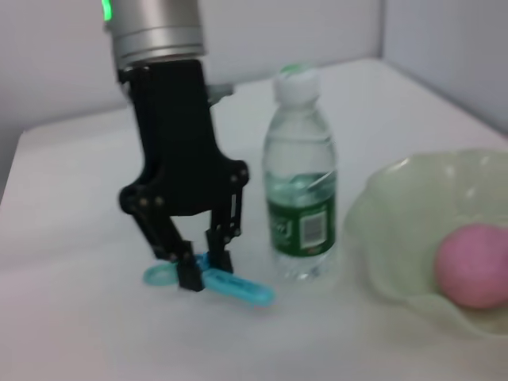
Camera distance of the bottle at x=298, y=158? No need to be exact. 36 cm, roughly.
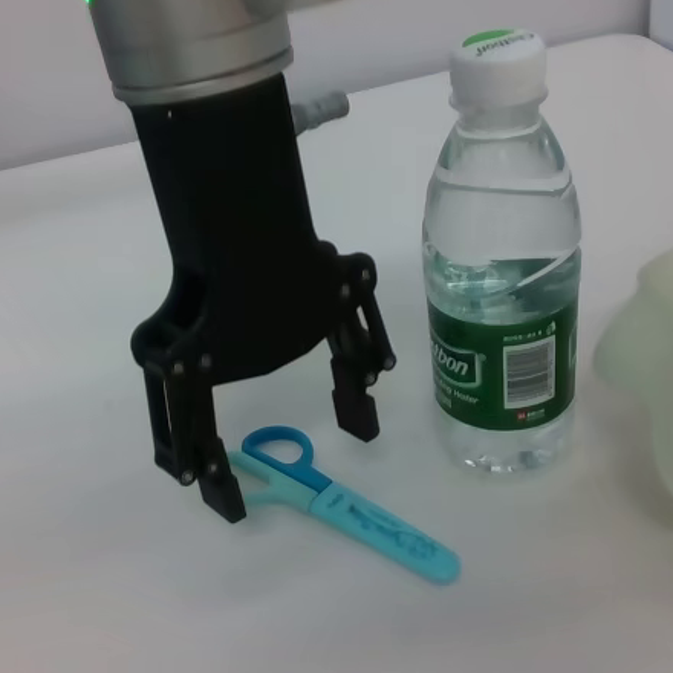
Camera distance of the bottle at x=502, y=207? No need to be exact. 33 cm, roughly.
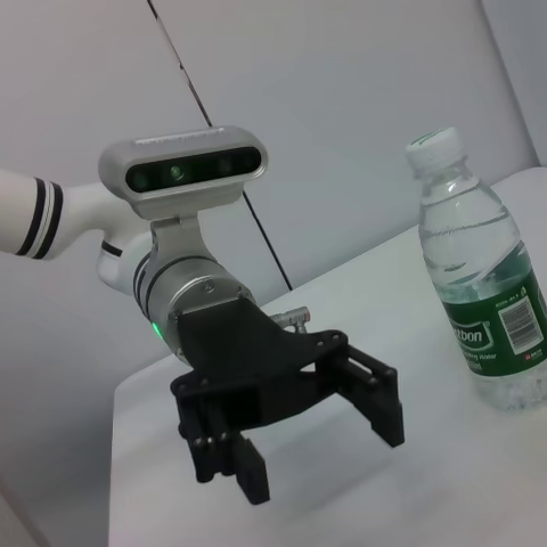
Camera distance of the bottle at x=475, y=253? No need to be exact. 40 cm, roughly.
